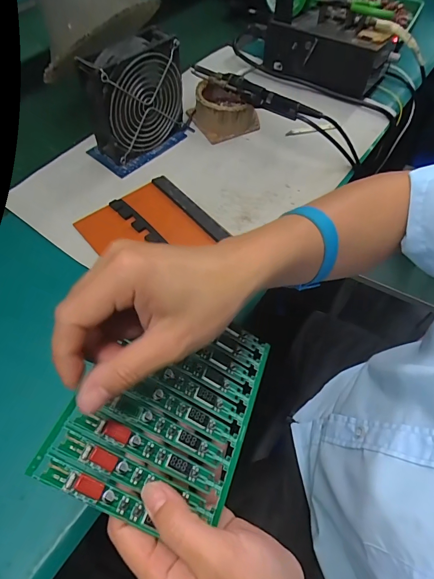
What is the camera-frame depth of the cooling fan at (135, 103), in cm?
45.7
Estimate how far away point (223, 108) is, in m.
0.49
